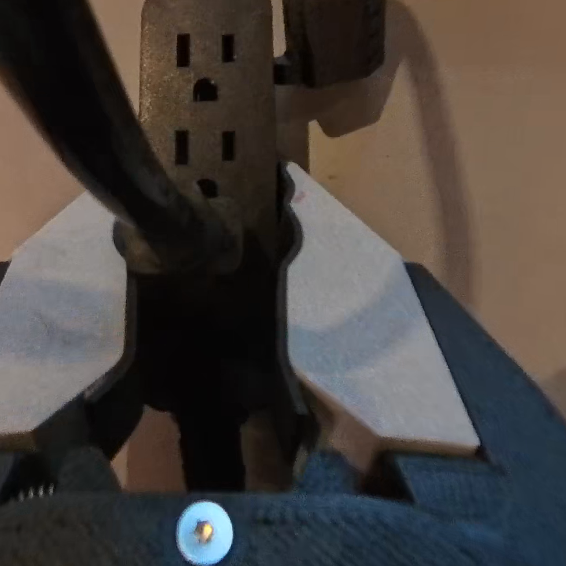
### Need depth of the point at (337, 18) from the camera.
Around 12.5cm

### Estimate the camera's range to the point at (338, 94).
Around 15.4cm

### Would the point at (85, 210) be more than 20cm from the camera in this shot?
No

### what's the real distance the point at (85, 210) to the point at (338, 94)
Around 9.6cm

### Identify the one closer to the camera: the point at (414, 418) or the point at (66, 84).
The point at (66, 84)

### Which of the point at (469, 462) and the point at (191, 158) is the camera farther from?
The point at (191, 158)

